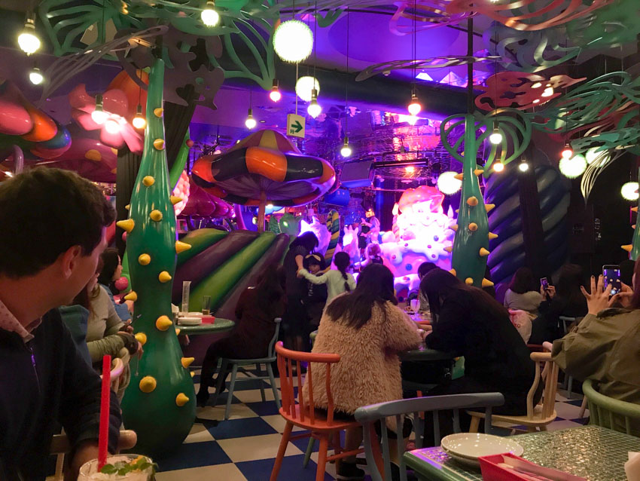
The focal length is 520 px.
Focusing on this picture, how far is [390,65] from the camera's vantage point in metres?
5.31

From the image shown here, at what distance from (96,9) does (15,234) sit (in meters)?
3.88

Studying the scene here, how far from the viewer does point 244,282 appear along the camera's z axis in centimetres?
664

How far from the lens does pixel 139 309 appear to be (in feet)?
11.5

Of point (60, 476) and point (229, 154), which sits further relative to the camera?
point (229, 154)

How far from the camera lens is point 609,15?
4.41 meters

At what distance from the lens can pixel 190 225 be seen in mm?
11375

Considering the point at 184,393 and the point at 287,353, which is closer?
the point at 287,353

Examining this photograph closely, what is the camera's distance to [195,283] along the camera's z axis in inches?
252

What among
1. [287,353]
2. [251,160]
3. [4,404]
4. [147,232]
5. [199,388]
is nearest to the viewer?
[4,404]

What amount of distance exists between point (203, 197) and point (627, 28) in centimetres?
756

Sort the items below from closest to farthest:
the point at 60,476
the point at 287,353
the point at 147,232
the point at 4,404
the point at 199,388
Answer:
1. the point at 4,404
2. the point at 60,476
3. the point at 287,353
4. the point at 147,232
5. the point at 199,388

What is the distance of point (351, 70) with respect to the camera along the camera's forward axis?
819 cm

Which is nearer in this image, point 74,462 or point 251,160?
point 74,462

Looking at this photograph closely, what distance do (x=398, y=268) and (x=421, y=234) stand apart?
68 cm

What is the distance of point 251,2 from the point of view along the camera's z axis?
3.78 m

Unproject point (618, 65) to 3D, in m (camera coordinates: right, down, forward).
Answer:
(4.91, -2.87, 8.55)

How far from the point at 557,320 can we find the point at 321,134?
7451mm

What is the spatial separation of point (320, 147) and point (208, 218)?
331 centimetres

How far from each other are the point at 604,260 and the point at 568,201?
1.17 m

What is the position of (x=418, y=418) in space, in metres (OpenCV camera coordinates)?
(0.35, 0.63, 1.85)

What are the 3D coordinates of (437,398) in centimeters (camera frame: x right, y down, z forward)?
(41, 55, 180)

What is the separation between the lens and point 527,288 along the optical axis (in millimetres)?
5828
